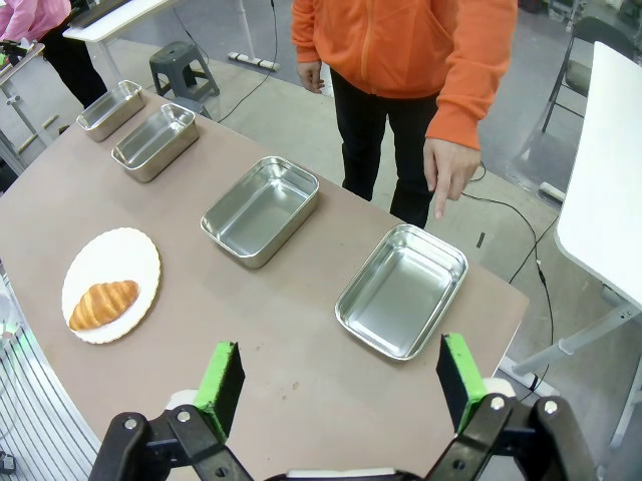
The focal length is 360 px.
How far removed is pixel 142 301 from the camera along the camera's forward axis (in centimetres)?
53.6

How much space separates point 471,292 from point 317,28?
670 millimetres

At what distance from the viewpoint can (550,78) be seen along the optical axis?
7.081 feet

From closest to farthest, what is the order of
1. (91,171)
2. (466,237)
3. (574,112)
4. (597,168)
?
(597,168) → (91,171) → (466,237) → (574,112)

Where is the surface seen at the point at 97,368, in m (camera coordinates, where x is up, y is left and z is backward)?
(-0.197, 0.365, -0.491)

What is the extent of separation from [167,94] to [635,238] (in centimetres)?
268.8

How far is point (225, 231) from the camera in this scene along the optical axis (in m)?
0.604

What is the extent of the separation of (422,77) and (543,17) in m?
3.539

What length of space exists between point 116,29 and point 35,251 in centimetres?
105.8

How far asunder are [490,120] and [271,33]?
1861mm

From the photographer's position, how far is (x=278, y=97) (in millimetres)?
2175

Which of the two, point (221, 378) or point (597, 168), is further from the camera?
point (597, 168)

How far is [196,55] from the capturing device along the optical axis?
195.7 cm

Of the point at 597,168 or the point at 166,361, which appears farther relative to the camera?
the point at 597,168

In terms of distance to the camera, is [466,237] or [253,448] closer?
[253,448]

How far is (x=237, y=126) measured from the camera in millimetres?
2075

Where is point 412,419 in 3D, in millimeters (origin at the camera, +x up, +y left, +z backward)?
(-222, -118, -423)

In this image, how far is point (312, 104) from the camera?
2.101 meters

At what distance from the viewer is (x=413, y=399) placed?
0.437 m

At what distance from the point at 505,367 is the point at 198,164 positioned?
1.248m

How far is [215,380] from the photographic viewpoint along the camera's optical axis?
0.112m

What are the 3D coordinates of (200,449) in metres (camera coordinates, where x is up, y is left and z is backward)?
(-0.053, 0.032, -0.082)

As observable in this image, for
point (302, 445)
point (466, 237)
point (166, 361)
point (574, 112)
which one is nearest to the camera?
point (302, 445)
